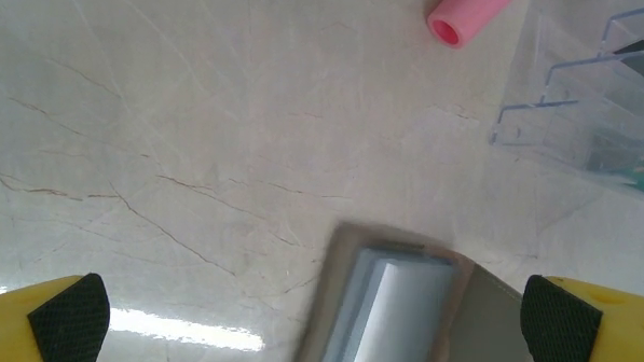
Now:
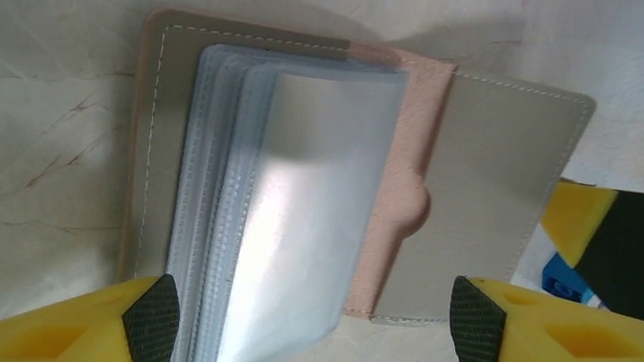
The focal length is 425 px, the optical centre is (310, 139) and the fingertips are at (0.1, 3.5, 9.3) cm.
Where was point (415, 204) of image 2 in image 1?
[445, 358]
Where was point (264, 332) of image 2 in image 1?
out of view
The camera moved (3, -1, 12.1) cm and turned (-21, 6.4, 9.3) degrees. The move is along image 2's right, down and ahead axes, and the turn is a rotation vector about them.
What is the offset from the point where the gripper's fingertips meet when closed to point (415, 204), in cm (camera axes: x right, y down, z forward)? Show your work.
Same point in image 1: (445, 358)
Lens distortion: too large to triangulate
Depth by eye ≈ 15.2 cm
Right of the camera = (x - centre x) * depth / focal length = (415 - 310) * 15.2 / 425 = 3.8 cm
Down from the camera = (y - centre y) * depth / focal length = (204 - 139) * 15.2 / 425 = 2.3 cm
From the fingertips = (right, down, depth) - fingertips = (3.8, 2.3, 15.2) - (0.1, 3.5, 9.3) = (3.7, -1.2, 5.9) cm
Between the fingers? no
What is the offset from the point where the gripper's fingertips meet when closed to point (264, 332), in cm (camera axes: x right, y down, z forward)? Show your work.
Same point in image 1: out of view, so can't triangulate
Depth by eye ≈ 12.2 cm
Right of the camera = (x - centre x) * depth / focal length = (264 - 310) * 12.2 / 425 = -1.3 cm
Down from the camera = (y - centre y) * depth / focal length = (332 - 139) * 12.2 / 425 = 5.5 cm
From the fingertips = (right, down, depth) - fingertips = (-1.3, 5.5, 12.2) - (0.1, 3.5, 9.3) = (-1.4, 2.0, 2.9) cm
Between the fingers? no
